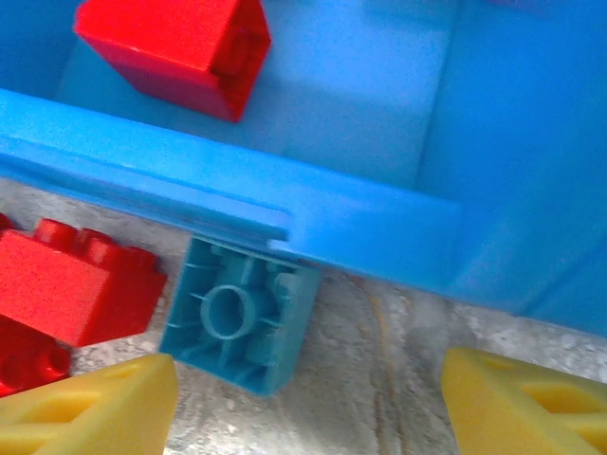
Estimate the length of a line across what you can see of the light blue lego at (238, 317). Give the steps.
Real span: about 3.7 cm
Edge pixels: (173, 298), (303, 336)
Span in pixels = sqrt((303 - 173)^2 + (336 - 298)^2) = 135 px
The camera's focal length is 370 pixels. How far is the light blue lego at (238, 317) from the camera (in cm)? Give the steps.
Distance from the camera = focal length * real span / span in pixels = 370 * 3.7 / 135 = 10.1 cm
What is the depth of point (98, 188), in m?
0.08
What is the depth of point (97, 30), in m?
0.10
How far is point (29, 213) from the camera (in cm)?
12.6
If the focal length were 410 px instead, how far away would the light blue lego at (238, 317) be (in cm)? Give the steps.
Distance from the camera = focal length * real span / span in pixels = 410 * 3.7 / 135 = 11.2 cm
